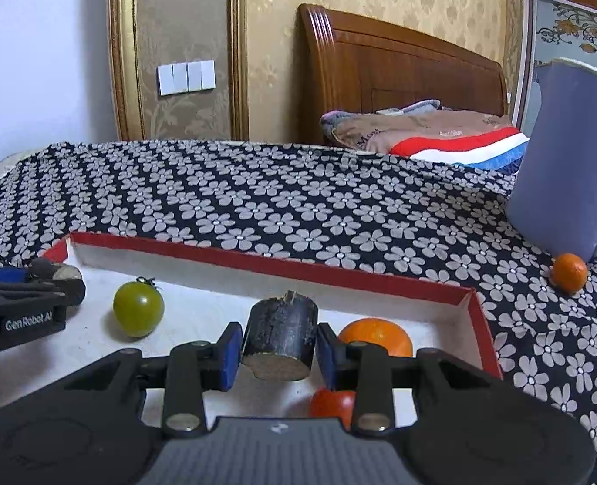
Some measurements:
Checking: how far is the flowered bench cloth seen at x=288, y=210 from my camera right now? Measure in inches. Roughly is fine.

14 in or so.

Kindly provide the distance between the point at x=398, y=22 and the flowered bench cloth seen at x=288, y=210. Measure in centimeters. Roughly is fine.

About 140 cm, straight-line.

